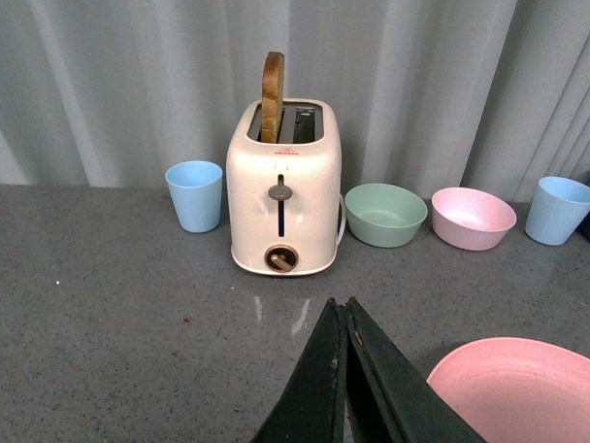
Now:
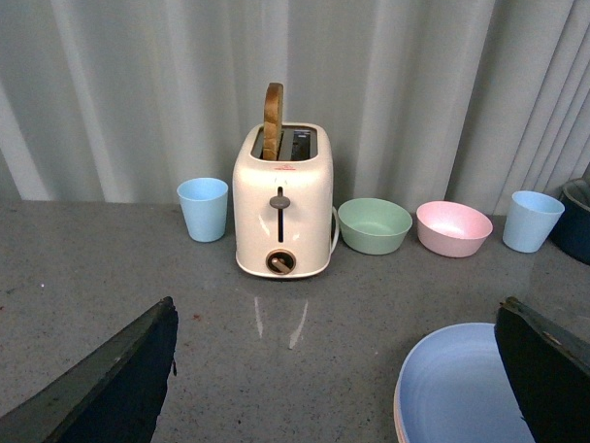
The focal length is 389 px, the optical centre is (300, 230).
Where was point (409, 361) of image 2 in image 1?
[429, 379]
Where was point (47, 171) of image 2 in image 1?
[23, 152]
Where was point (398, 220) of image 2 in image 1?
[411, 208]
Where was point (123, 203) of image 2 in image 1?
[109, 188]
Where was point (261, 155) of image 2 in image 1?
[259, 137]
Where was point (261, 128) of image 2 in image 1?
[259, 105]
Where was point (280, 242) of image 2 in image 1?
[281, 236]
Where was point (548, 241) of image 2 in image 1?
[576, 232]
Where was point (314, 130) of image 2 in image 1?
[320, 108]
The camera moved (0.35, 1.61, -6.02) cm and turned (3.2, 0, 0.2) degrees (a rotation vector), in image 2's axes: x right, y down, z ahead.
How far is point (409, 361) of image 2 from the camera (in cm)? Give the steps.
Match in image 1: (429, 379)
Lens distortion: small
With the camera's turn undone = (429, 379) rotated by (-3.2, 0, -0.2) degrees = (433, 404)
Shift in y = 404 - 361 = 43 px
Pixels from centre = 404 - 230 = 174 px
Depth = (focal length * move down - pixels from centre * move ahead) / shift = (389 * 1.61 - 174 * (-6.02)) / 43 = (626.29 - (-1047.48)) / 43 = 1673.77 / 43 = 38.9 cm
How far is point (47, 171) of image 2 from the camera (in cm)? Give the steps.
Match in image 1: (23, 152)
Lens distortion: small
With the camera's turn undone = (23, 152) rotated by (-3.2, 0, -0.2) degrees = (25, 175)
Shift in x = 25 - 47 = -22 px
Pixels from centre = 25 - 300 = -275 px
Depth = (focal length * move right - pixels from centre * move ahead) / shift = (389 * 0.35 - (-275) * (-6.02)) / (-22) = (136.15 - 1655.5) / (-22) = -1519.35 / (-22) = 69.1 cm
